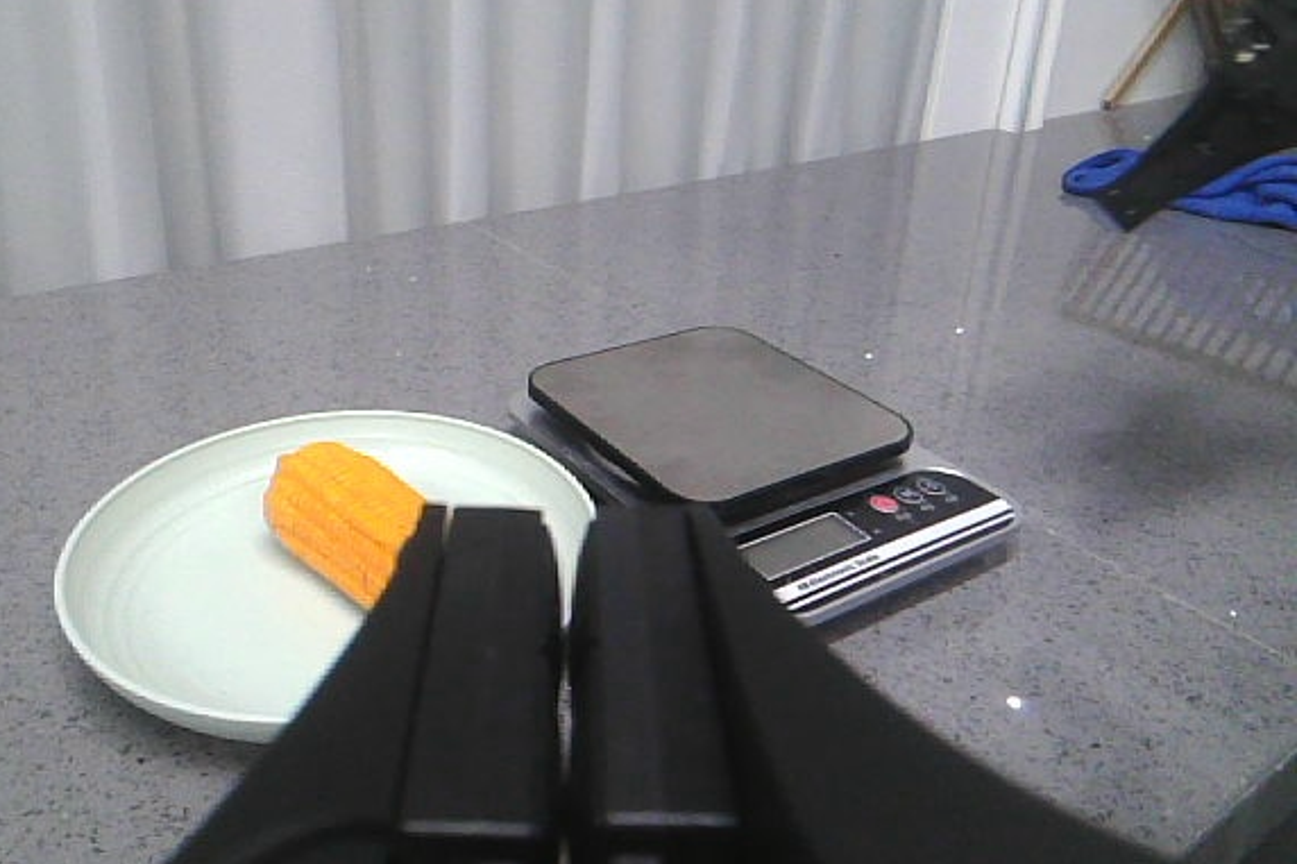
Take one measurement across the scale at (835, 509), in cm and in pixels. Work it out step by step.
Real size ≈ 19.8 cm
Opposite edges: (579, 356), (939, 570)
Size in the image = sqrt((939 - 579)^2 + (570 - 356)^2) = 419 px
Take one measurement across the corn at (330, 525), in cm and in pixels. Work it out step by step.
Real size ≈ 4.5 cm
Opposite edges: (304, 560), (378, 462)
Size in the image = sqrt((378 - 304)^2 + (560 - 462)^2) = 123 px
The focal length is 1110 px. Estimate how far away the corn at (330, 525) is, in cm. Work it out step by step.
Distance = focal length * real size / size in the image = 1110 * 4.5 / 123 = 40.6 cm
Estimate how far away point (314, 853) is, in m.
0.07
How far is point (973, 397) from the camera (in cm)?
61.5
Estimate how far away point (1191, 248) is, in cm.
87.0
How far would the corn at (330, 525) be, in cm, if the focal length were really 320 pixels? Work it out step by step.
Distance = focal length * real size / size in the image = 320 * 4.5 / 123 = 11.7 cm
